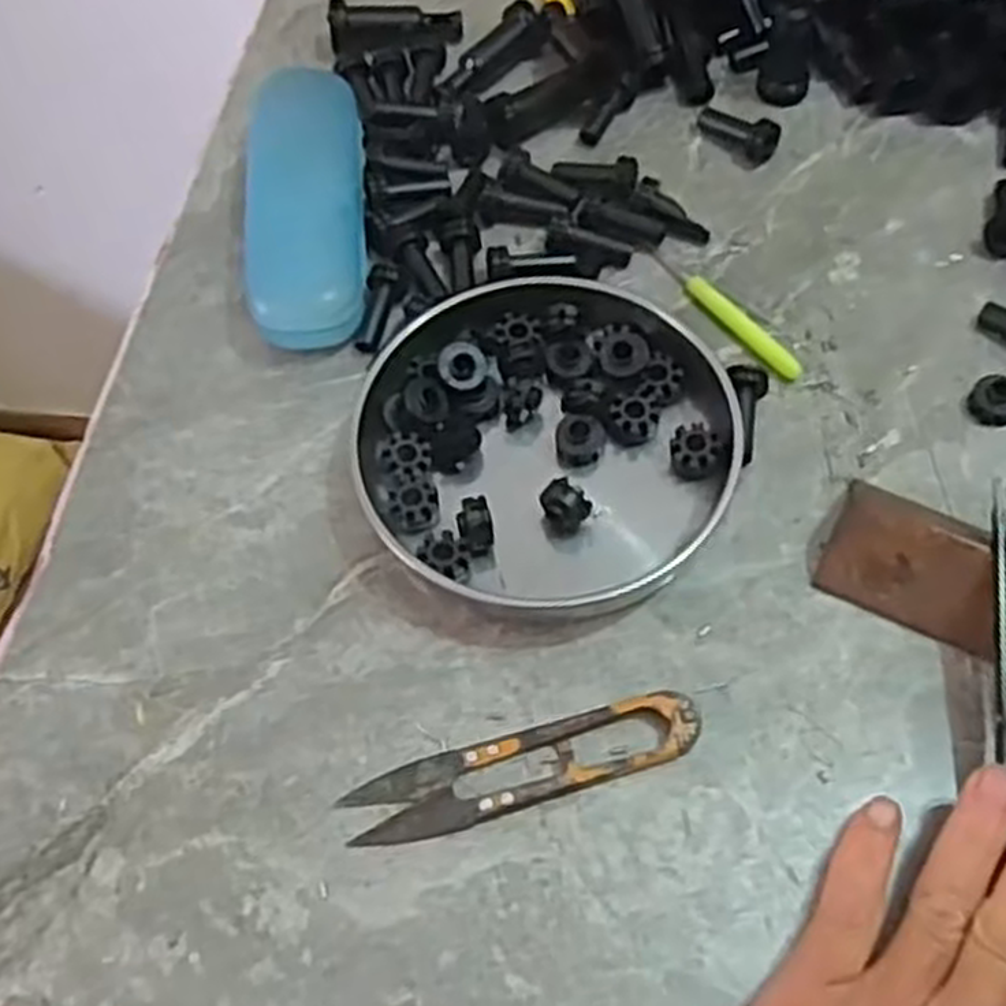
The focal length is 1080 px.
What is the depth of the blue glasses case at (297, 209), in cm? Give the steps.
Endpoints: (304, 67), (304, 351)
Actual size ≈ 12.2 cm
Apparent size = 351 - 67 = 284 px
Depth = focal length * actual size / apparent size = 1080 * 12.2 / 284 = 46.4 cm
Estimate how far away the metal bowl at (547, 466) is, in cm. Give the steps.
Endpoints: (350, 446), (747, 446)
Actual size ≈ 14.7 cm
Apparent size = 747 - 350 = 397 px
Depth = focal length * actual size / apparent size = 1080 * 14.7 / 397 = 40.0 cm
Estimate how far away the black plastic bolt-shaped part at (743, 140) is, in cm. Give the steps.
Endpoints: (700, 109), (772, 156)
Actual size ≈ 3.9 cm
Apparent size = sqrt((772 - 700)^2 + (156 - 109)^2) = 86 px
Depth = focal length * actual size / apparent size = 1080 * 3.9 / 86 = 49.0 cm
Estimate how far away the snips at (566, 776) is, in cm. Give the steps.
Endpoints: (337, 807), (694, 706)
Actual size ≈ 12.2 cm
Apparent size = sqrt((694 - 337)^2 + (807 - 706)^2) = 371 px
Depth = focal length * actual size / apparent size = 1080 * 12.2 / 371 = 35.5 cm
